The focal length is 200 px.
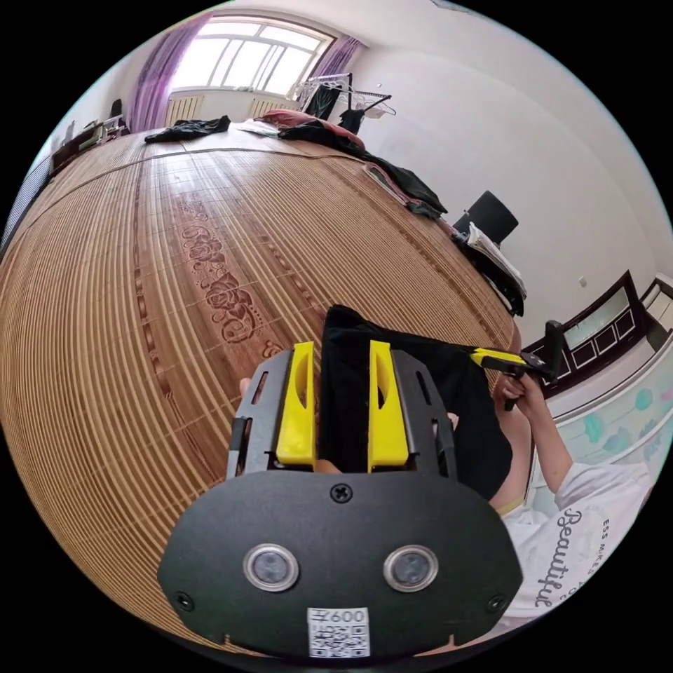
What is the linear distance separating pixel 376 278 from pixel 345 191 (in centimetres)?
42.1

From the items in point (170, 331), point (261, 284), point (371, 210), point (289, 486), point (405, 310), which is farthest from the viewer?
point (371, 210)

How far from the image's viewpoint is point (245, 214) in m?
0.310

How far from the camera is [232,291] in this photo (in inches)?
9.24

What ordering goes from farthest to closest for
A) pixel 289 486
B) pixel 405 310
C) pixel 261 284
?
1. pixel 405 310
2. pixel 261 284
3. pixel 289 486

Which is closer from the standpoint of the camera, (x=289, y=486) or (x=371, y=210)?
(x=289, y=486)

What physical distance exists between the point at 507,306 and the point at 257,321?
3.523 feet

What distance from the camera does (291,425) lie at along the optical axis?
73 mm

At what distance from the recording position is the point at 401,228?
1.884 feet

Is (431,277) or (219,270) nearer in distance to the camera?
(219,270)

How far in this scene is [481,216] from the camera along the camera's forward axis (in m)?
1.685

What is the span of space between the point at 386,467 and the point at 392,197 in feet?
3.133

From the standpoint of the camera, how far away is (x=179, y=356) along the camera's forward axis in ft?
0.564

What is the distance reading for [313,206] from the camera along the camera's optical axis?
0.417 metres

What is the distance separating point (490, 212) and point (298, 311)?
2621 mm

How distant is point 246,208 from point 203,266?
7.30 inches

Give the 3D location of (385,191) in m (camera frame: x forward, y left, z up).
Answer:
(0.707, -0.200, 0.671)

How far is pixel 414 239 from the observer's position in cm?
57.4

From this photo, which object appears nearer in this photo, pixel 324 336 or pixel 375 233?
pixel 324 336

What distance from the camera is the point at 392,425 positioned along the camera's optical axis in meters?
0.073

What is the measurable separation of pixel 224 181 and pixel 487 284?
107.4cm

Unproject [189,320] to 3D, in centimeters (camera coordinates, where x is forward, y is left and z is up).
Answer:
(19.3, 17.9, 2.7)

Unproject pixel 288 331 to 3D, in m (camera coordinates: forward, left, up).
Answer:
(0.247, 0.067, 0.015)
